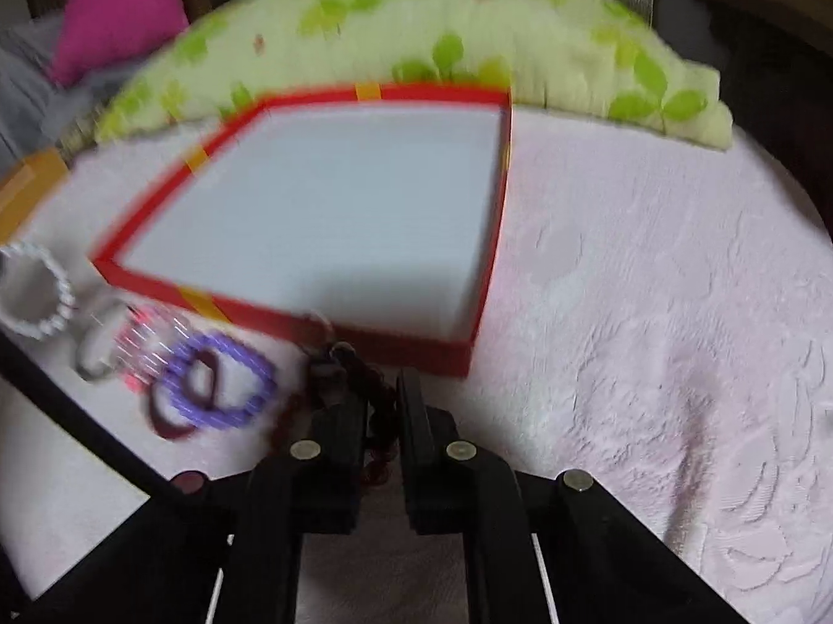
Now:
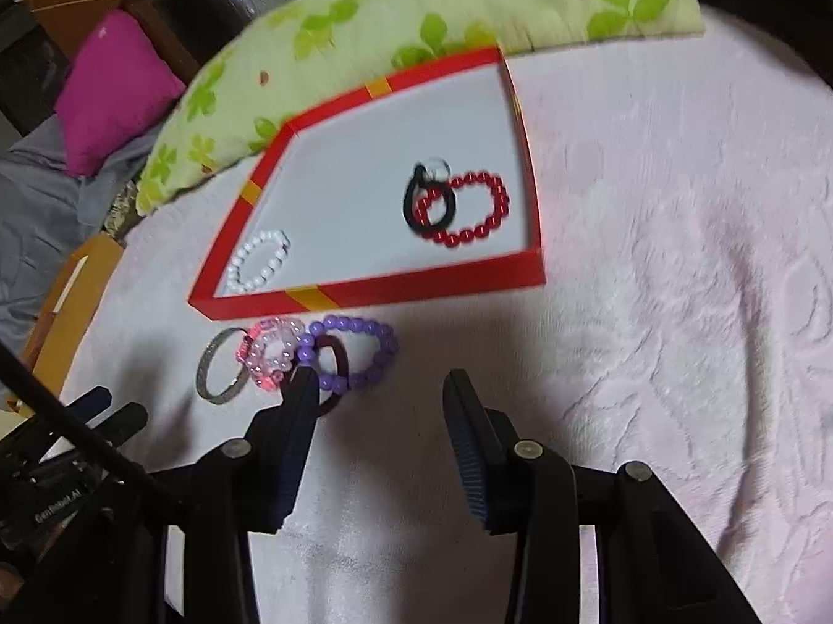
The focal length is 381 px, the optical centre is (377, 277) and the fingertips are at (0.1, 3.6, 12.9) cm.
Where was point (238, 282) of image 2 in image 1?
[146, 252]
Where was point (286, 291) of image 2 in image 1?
[178, 285]
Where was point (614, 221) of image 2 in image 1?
[571, 328]
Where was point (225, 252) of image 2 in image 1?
[142, 214]
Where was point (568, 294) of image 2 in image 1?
[487, 401]
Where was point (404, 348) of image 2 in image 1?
[281, 401]
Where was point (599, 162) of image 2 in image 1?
[576, 253]
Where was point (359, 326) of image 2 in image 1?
[242, 356]
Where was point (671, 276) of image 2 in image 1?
[614, 414]
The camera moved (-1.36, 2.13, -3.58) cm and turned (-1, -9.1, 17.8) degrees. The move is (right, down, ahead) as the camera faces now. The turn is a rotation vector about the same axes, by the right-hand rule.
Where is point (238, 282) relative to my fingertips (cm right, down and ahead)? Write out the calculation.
Same point in image 1: (146, 252)
Lens distortion: too large to triangulate
Depth by eye: about 32.0 cm
Right of the camera: about -12.2 cm
Down from the camera: about 0.4 cm
Offset = (right, down, depth) - fingertips = (-12.2, 0.4, 32.0) - (0.1, 3.6, 12.9) = (-12.3, -3.2, 19.1) cm
Is that point where the fingertips would close? no
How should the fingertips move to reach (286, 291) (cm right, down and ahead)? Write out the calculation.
Same point in image 1: (178, 285)
Lens distortion: too large to triangulate
Depth by eye: about 23.6 cm
Right of the camera = (x - centre x) * depth / focal length = (286 - 377) * 23.6 / 381 = -5.6 cm
Down from the camera = (y - centre y) * depth / focal length = (291 - 277) * 23.6 / 381 = 0.9 cm
Offset = (right, down, depth) - fingertips = (-5.6, 0.9, 23.6) - (0.1, 3.6, 12.9) = (-5.7, -2.7, 10.7) cm
Is that point where the fingertips would close? no
